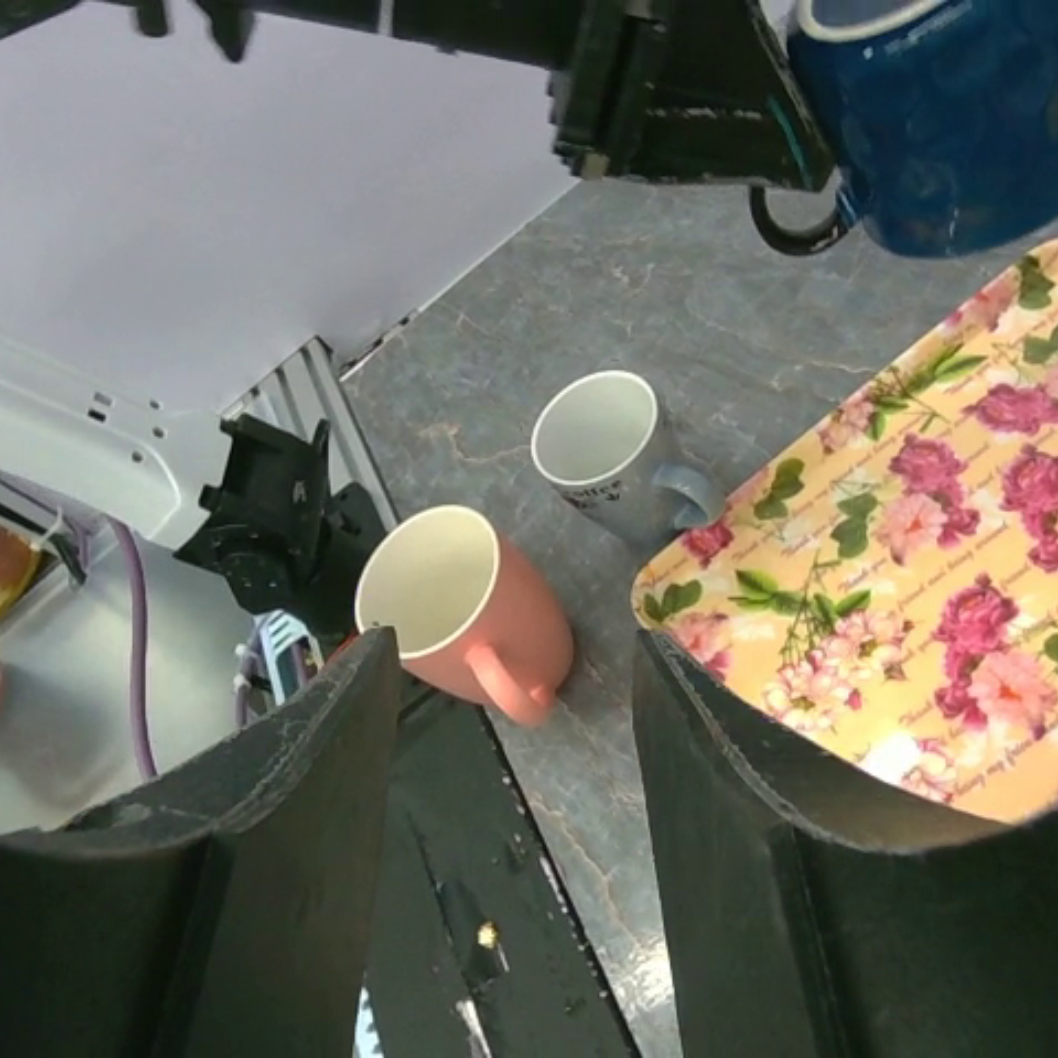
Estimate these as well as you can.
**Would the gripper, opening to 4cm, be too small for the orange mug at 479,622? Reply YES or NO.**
YES

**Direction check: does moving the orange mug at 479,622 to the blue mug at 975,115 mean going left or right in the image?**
right

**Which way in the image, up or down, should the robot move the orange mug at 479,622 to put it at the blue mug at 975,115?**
up

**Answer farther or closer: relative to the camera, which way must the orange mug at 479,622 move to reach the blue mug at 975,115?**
closer

